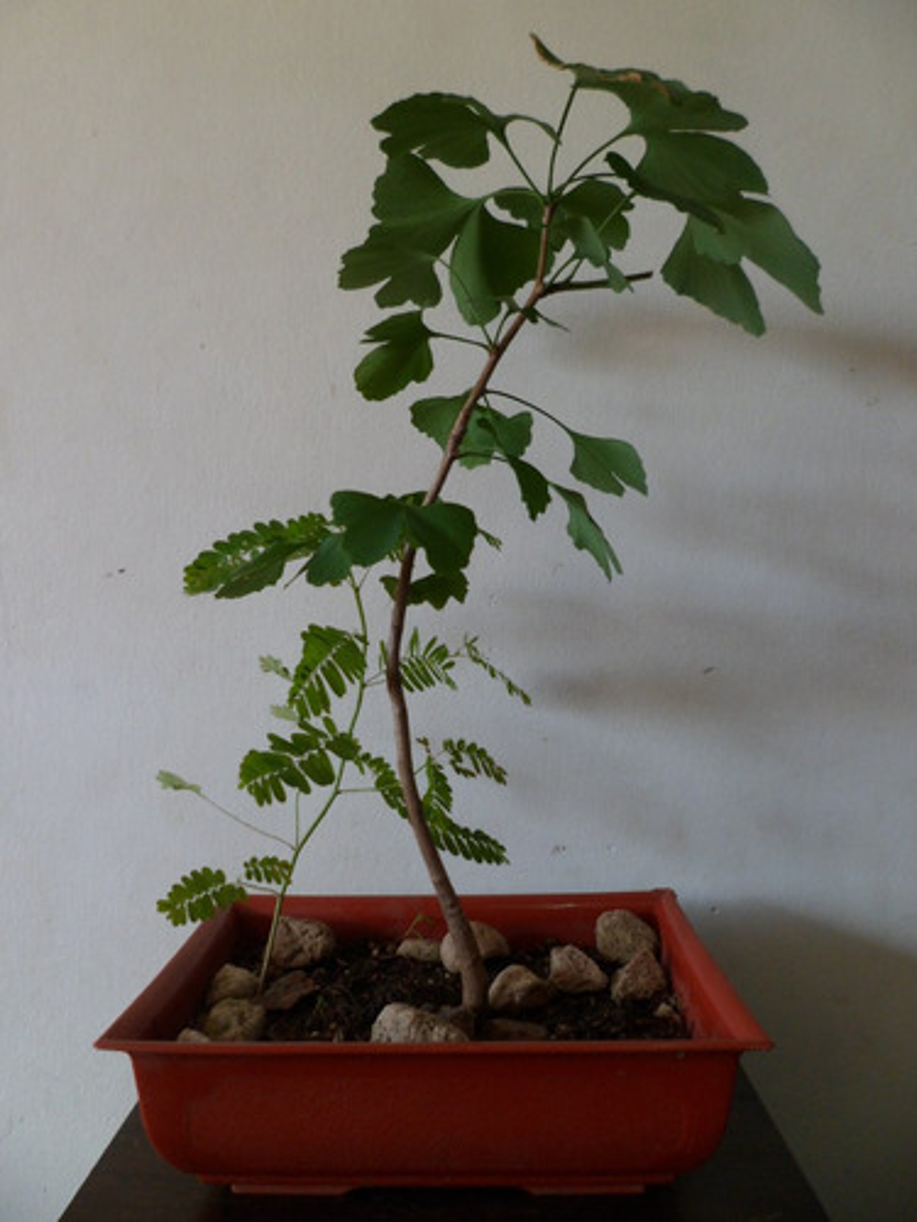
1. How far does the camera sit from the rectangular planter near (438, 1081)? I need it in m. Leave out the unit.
0.635
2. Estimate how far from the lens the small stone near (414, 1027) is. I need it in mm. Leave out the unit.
661
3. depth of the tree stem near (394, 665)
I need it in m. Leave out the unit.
0.678
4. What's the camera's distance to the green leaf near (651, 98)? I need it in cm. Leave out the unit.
60.4
